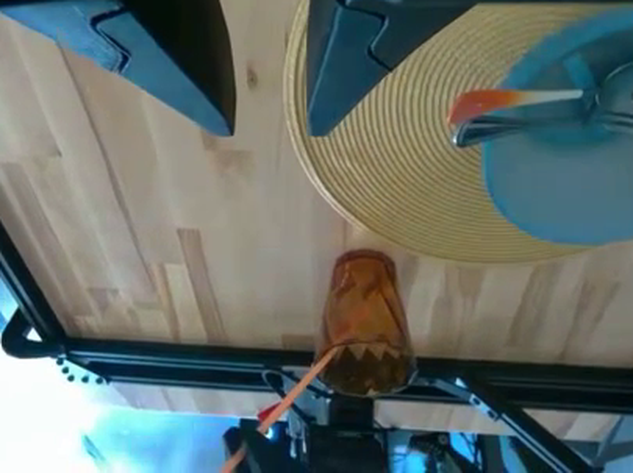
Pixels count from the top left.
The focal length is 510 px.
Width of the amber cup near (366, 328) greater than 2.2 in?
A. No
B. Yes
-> B
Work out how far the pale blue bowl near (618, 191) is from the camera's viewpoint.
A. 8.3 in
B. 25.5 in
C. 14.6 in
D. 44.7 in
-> C
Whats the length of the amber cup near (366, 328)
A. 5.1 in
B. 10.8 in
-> A
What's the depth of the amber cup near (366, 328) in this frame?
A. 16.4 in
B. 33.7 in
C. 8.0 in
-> A
